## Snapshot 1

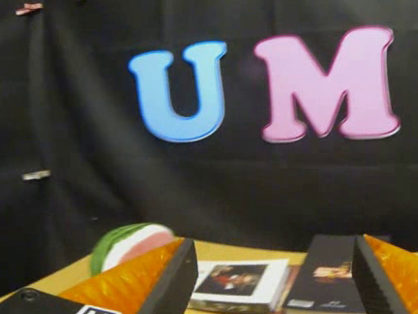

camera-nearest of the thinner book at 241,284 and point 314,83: The thinner book at 241,284.
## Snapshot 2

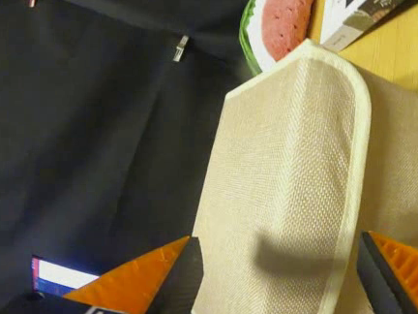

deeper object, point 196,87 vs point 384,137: Point 196,87.
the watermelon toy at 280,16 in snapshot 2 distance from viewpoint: 526 millimeters.
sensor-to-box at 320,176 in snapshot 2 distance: 172 millimeters.
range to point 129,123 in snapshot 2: 1156 millimeters.
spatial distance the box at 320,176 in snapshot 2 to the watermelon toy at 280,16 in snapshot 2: 475 millimeters.
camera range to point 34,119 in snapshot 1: 1202 millimeters.
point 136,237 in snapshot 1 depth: 763 millimeters.
